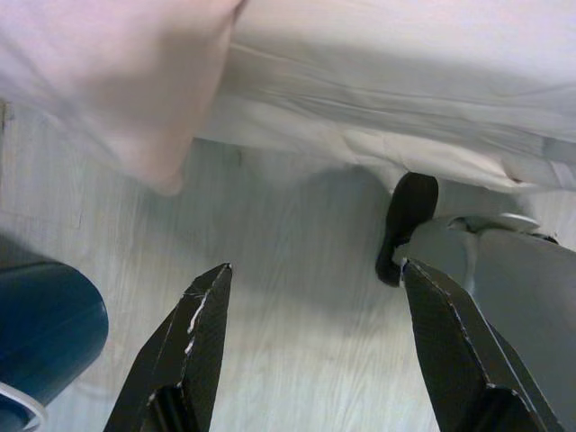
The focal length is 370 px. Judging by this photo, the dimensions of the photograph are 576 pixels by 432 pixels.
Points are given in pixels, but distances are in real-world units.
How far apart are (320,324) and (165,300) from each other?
0.29 meters

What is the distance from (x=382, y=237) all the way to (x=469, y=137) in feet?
1.12

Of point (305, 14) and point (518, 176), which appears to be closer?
point (305, 14)

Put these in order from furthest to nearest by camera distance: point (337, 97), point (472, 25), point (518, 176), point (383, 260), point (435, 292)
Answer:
point (383, 260) > point (518, 176) > point (337, 97) > point (472, 25) > point (435, 292)

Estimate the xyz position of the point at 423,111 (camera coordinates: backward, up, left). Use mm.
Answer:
(-232, 67, -84)

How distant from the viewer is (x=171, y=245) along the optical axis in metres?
0.67

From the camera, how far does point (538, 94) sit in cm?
17.9

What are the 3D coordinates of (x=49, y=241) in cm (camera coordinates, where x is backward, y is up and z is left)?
(-70.2, -5.0, 46.8)

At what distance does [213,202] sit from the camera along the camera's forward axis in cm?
64.2

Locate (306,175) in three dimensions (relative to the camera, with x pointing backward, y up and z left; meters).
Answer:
(-0.609, 0.067, -0.025)

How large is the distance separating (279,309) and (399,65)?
1.729 feet

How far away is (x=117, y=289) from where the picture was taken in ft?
2.25

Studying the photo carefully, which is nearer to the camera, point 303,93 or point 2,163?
point 303,93

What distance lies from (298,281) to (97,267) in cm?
38.2

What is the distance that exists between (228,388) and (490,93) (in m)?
0.67

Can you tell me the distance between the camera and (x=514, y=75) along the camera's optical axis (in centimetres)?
17.2

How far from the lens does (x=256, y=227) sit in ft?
2.08

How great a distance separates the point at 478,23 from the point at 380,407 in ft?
2.08

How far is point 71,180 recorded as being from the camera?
2.255 ft

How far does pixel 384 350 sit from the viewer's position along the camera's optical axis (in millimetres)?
617

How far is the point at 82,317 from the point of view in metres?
0.62

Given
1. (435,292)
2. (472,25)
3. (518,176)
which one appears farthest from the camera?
(518,176)

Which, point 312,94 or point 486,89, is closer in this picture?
point 486,89
